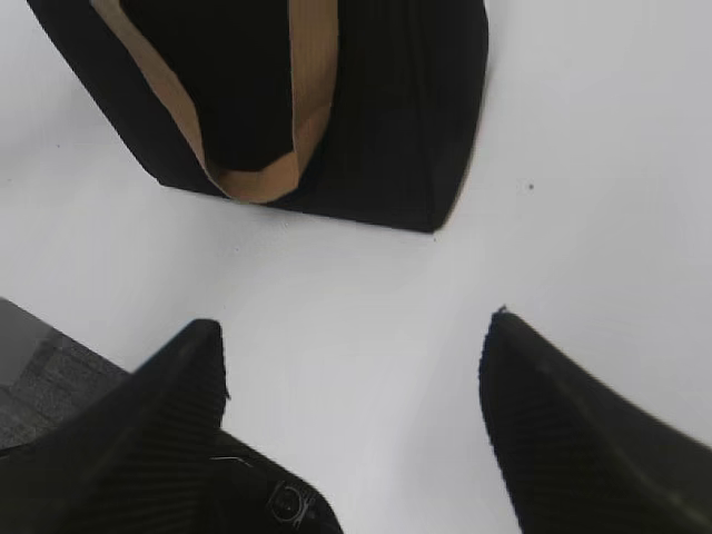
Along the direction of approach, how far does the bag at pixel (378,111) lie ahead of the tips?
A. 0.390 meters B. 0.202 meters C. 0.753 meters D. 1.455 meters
B.
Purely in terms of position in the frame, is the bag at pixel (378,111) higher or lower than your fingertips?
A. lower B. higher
B.
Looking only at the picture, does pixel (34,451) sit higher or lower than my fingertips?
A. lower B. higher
A.
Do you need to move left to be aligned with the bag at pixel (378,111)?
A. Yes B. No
B.
